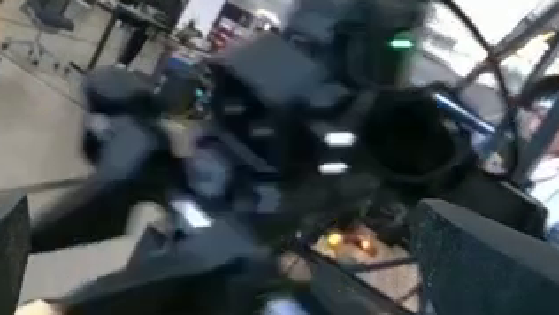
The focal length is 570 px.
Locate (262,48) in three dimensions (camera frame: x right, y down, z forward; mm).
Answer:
(-8, -50, 264)

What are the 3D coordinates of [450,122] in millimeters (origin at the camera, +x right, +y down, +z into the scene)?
(93, -20, 343)

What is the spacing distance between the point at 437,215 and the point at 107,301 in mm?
144

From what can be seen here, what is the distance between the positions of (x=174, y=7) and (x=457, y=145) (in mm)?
4566

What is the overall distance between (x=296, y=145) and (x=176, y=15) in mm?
4637

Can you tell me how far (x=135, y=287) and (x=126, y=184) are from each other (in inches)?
2.30

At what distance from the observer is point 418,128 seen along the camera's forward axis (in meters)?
0.335

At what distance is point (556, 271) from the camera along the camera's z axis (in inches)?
3.30

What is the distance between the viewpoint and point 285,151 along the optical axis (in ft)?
0.836

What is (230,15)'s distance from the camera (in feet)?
15.477

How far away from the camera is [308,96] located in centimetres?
24.5

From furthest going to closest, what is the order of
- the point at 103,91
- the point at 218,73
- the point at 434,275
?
the point at 103,91 > the point at 218,73 > the point at 434,275

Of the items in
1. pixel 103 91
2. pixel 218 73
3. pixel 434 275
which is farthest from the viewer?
pixel 103 91

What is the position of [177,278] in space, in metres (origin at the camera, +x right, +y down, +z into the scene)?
(-0.040, 0.048, 0.224)

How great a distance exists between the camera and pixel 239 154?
27.1cm

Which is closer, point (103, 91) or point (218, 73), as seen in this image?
point (218, 73)

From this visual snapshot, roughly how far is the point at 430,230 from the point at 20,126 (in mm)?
4065

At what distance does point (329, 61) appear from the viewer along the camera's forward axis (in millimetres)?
293

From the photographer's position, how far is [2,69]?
4550 mm

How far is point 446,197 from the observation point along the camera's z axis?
363 millimetres

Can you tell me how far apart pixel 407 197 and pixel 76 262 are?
253.0 cm
